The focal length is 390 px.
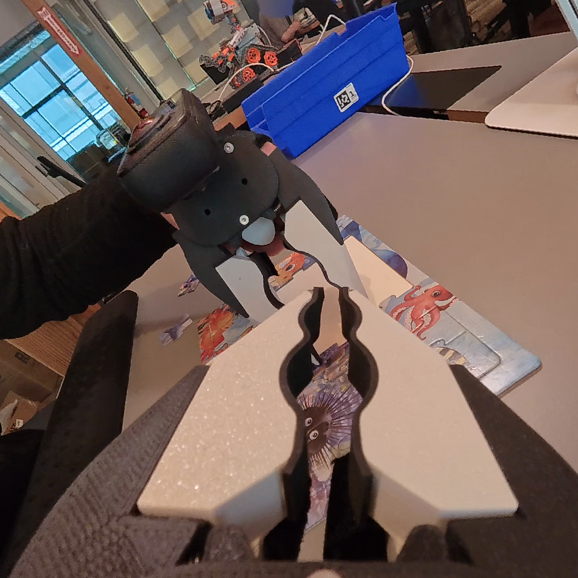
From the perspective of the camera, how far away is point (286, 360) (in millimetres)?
95

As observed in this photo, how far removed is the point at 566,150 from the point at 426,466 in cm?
35.1

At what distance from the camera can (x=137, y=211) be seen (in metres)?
0.374

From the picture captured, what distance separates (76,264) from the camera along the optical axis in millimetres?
420

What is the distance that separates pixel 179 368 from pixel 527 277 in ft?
1.106

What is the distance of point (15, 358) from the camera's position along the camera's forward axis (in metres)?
2.709

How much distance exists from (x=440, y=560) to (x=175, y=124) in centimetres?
17.3

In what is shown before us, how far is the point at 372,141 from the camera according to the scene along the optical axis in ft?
1.894

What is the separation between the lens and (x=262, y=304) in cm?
27.1

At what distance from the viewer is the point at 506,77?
18.85 inches

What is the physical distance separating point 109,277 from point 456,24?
2812mm

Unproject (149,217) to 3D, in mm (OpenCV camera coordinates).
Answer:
(-124, -61, 376)

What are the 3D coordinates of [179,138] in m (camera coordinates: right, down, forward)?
(-0.043, -0.060, 0.171)

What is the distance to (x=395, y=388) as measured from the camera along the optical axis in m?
0.084

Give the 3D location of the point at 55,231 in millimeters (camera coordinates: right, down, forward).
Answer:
(-228, -53, 420)

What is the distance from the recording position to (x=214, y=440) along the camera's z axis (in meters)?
0.074
